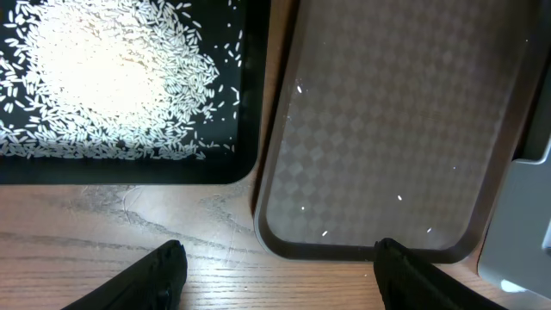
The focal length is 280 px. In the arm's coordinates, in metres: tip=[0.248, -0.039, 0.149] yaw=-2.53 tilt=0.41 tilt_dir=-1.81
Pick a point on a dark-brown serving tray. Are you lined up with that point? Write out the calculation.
Dark-brown serving tray: at (388, 129)
Going straight down, the gripper lands at: (222, 165)
Gap right in the picture: about 0.168 m
Gap up in the picture: about 0.026 m
Picture right, in the arm's axes = (cos(yaw), sin(yaw)) = (cos(-2.53), sin(-2.53)) = (-0.819, -0.574)
Picture up, in the arm's axes = (-sin(yaw), cos(yaw)) = (0.574, -0.819)
Move = gap right * picture right + gap up * picture up = 0.168 * (-0.819, -0.574) + 0.026 * (0.574, -0.819) = (-0.123, -0.118) m
New position = tip + move = (0.248, -0.039) + (-0.123, -0.118) = (0.125, -0.157) m
Length of the move = sqrt((-0.123)^2 + (-0.118)^2) = 0.170 m
Lined up (within 0.02 m)? 0.170 >= 0.02, so no
